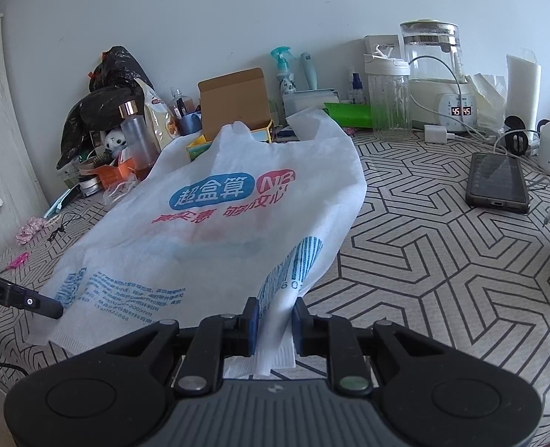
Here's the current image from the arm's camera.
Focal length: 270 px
I'd like the distance from the camera to the phone at 498,183. In m, please.
Answer:
0.253 m
I need to know which of the surface at 265,99 and the surface at 368,282 is farther from the camera.
Answer:
the surface at 265,99
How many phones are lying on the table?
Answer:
There is one phone lying on the table.
Checking: how far is the surface at 403,78 from my camera right now? In m, please.
Answer:
0.392 m
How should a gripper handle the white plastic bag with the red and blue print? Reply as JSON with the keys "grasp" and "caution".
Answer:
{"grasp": "Pinch a raised fold or loose edge of the bag between the fingers and lift slowly.", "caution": "The plastic is thin and floppy, so avoid tearing it or dragging nearby items along with it."}
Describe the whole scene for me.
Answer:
A white plastic bag with red and blue printing is spread over a table with a black-and-white geometric line pattern, with black gripper fingers in front of it. Behind it is a clutter of items, including an open cardboard box, a spray bottle, clear containers and a dark bag, against a plain pale wall. A dark phone lies on the right side of the table.
